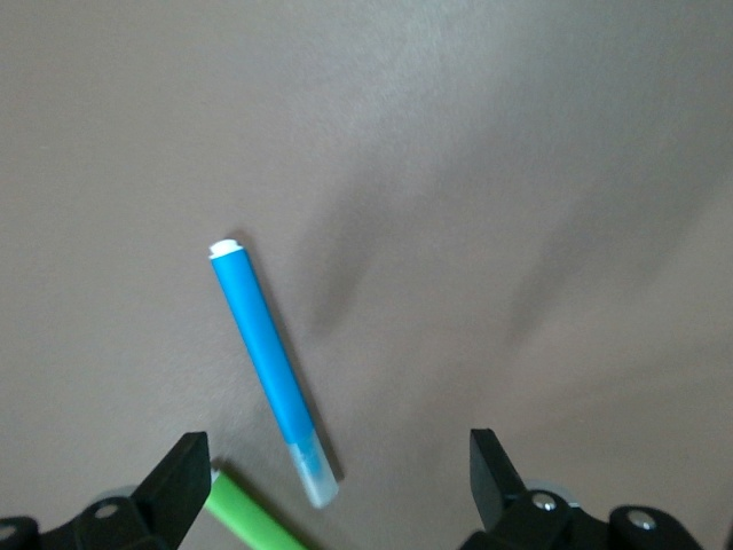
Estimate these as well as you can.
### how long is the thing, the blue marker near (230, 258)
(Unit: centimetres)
That's around 13.4 cm.

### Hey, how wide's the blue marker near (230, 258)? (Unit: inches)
About 0.6 in.

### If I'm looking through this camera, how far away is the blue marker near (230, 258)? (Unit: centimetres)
The blue marker near (230, 258) sits about 19.1 cm away.

